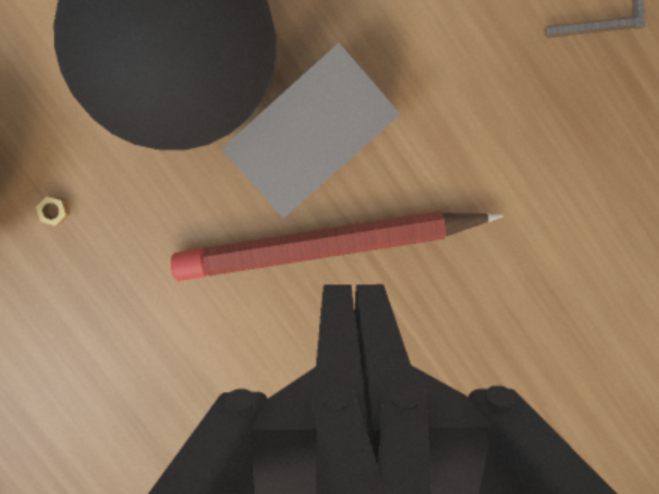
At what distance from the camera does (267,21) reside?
174mm

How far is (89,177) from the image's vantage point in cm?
22.3

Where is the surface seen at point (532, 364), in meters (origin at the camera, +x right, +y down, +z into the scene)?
(0.078, 0.045, 0.239)

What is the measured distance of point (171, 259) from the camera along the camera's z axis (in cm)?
21.9

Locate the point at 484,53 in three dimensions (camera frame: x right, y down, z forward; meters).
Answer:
(0.057, -0.072, 0.221)

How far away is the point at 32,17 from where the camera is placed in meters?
0.21

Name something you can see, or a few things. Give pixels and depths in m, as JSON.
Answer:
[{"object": "pencil", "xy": [322, 243], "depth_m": 0.219}, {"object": "nut", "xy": [45, 213], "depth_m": 0.221}, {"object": "ball", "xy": [165, 38], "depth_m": 0.153}, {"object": "block", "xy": [310, 130], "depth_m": 0.196}, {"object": "hex key", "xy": [604, 24], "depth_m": 0.217}]

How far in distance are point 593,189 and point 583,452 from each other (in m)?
0.10

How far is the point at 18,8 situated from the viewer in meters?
0.21

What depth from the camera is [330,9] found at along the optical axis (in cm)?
21.6

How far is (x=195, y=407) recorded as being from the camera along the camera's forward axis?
0.24 m

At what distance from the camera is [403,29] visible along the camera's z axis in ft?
0.72
